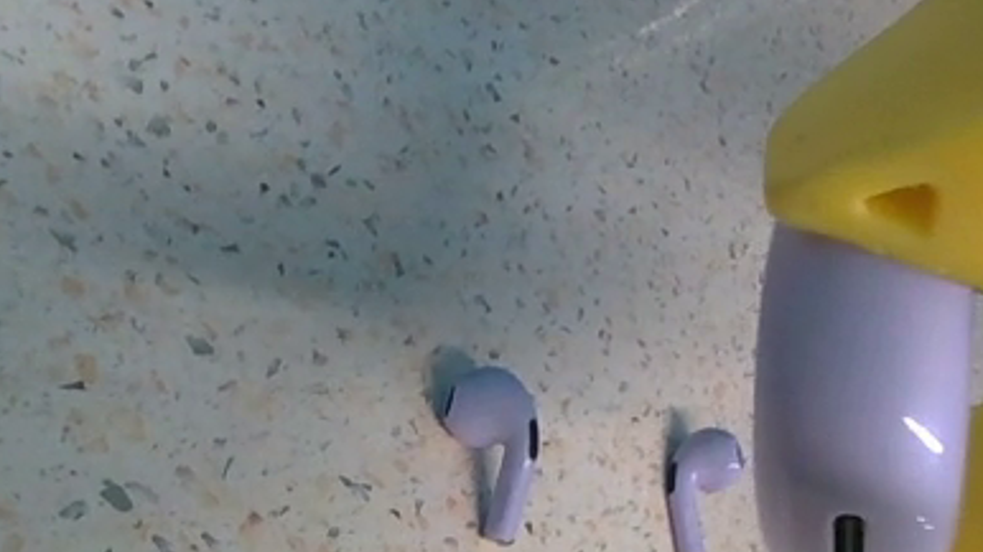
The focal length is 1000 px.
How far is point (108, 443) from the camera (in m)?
0.135
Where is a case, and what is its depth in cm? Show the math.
Pixel: (859, 413)
Edge pixels: (755, 411), (969, 423)
Span in pixels = sqrt((969 - 755)**2 + (423 - 411)**2) = 214 px
Physical span ~ 1.9 cm
Distance from the camera = focal length * physical span / span in pixels = 1000 * 1.9 / 214 = 8.9 cm
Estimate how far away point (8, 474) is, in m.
0.125
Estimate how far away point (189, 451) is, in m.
0.144
